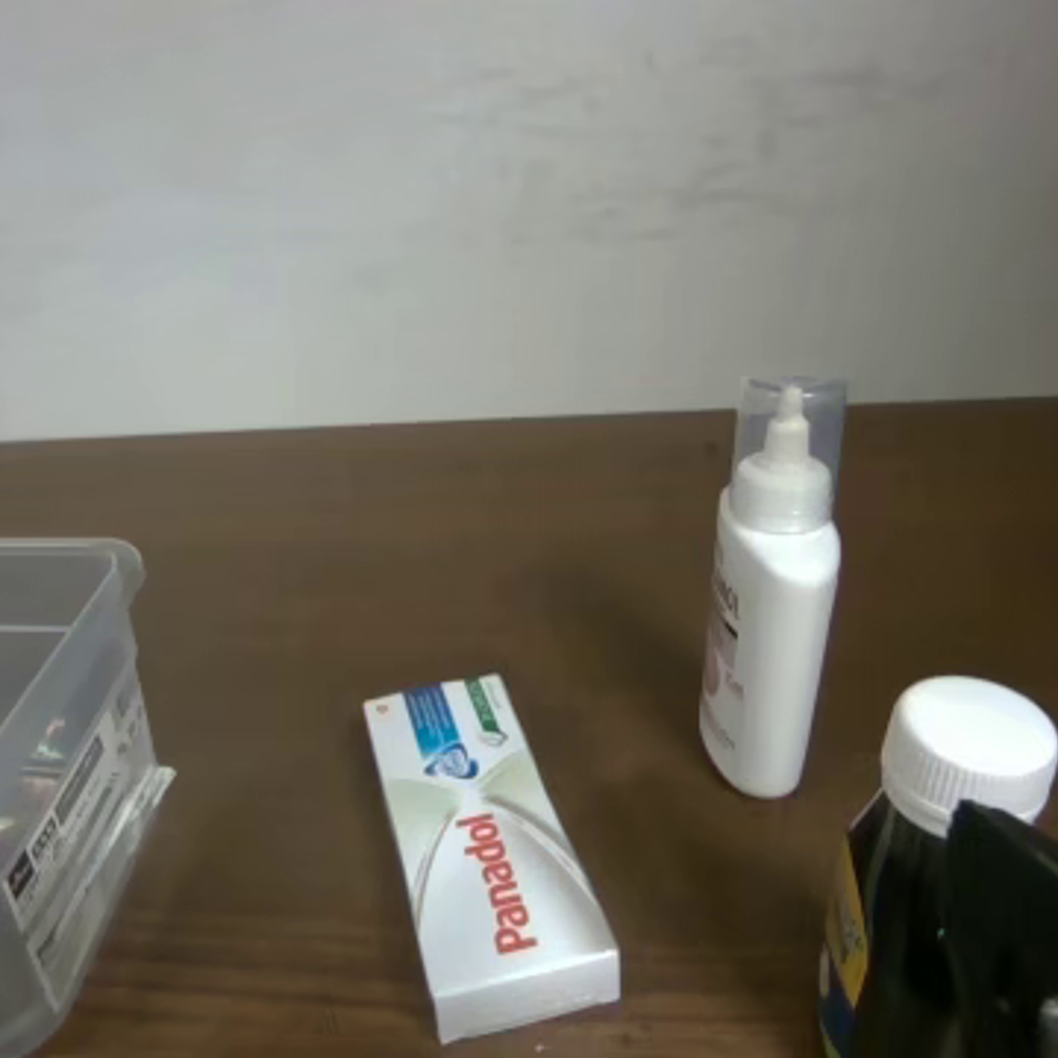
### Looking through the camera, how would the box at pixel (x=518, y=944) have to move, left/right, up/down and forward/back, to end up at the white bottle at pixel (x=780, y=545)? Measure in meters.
Right: 0.080 metres; up: 0.107 metres; forward: 0.025 metres.

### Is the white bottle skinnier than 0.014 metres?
No.

